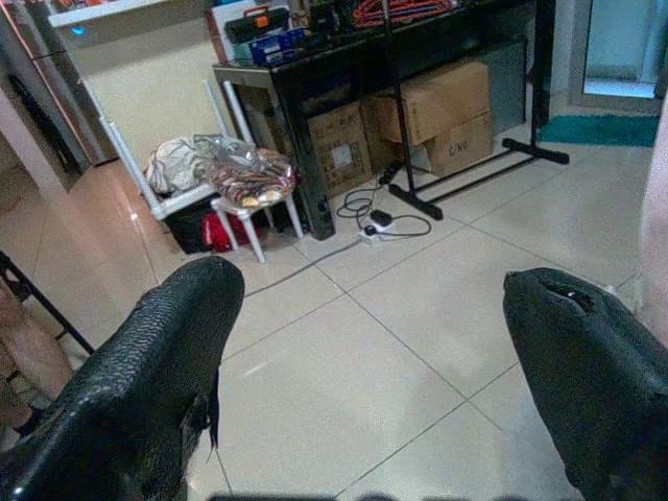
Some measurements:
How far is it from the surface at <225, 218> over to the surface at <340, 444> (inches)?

Around 40 in

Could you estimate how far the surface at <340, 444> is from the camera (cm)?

Around 97 cm

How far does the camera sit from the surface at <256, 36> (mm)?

Around 1679 mm

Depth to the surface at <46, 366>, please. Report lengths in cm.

Around 105 cm

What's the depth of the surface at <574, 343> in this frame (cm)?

Around 7 cm

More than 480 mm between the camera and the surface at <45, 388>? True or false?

True

